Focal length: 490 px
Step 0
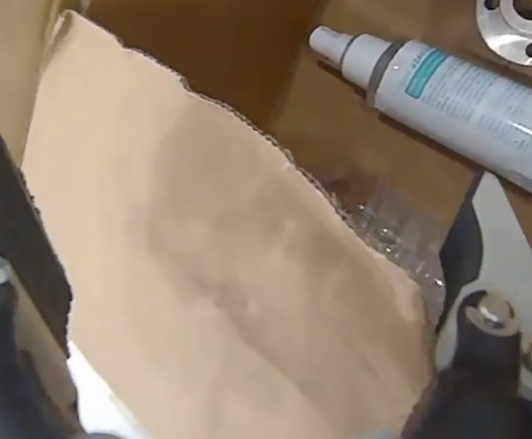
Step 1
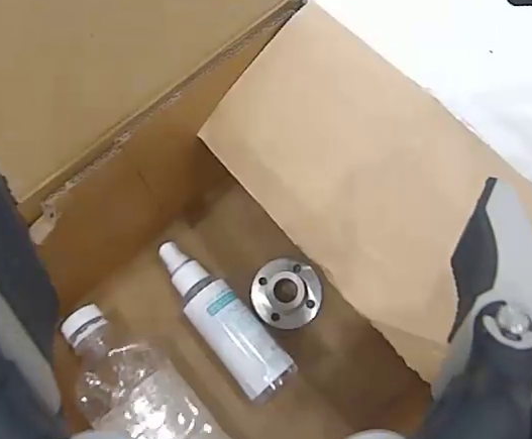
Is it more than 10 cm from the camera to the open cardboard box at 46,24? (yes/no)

Yes.

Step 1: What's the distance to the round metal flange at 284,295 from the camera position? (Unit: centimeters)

39.0

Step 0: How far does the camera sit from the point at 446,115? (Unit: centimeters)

21.4

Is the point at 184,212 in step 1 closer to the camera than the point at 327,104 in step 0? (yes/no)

No.

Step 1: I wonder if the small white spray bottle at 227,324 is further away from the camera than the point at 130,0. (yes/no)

Yes.

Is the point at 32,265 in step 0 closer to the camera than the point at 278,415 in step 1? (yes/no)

Yes.

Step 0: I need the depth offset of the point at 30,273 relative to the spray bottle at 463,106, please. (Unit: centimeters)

-10.8

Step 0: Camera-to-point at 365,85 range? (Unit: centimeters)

24.0

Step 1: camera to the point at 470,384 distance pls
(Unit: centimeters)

7.8

